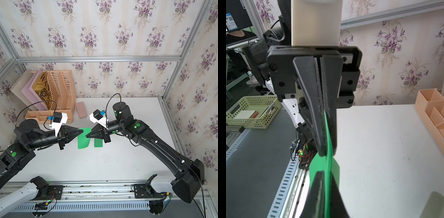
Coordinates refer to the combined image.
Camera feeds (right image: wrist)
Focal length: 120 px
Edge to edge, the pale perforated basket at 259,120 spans 32cm.
